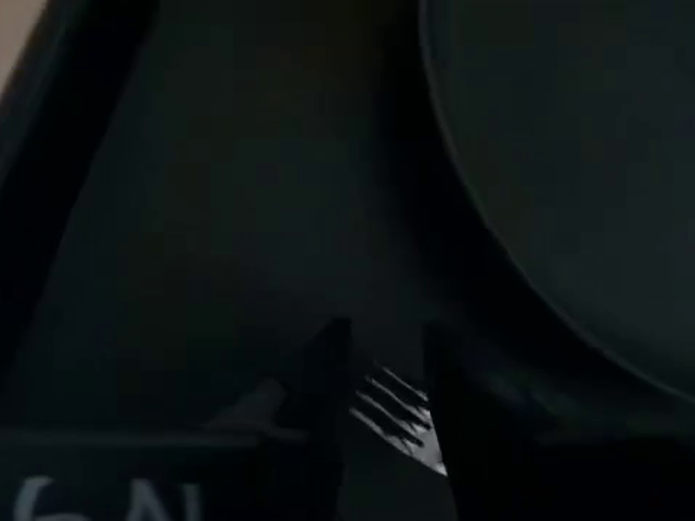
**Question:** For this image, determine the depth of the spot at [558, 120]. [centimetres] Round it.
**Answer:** 19 cm

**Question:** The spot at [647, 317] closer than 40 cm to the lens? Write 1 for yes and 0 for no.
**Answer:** 1

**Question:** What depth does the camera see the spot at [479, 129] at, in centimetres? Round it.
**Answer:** 18 cm

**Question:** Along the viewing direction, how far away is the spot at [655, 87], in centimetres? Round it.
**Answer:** 21 cm

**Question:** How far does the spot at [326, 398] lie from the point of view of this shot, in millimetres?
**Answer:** 72 mm

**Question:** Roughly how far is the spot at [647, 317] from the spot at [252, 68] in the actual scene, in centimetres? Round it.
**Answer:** 18 cm

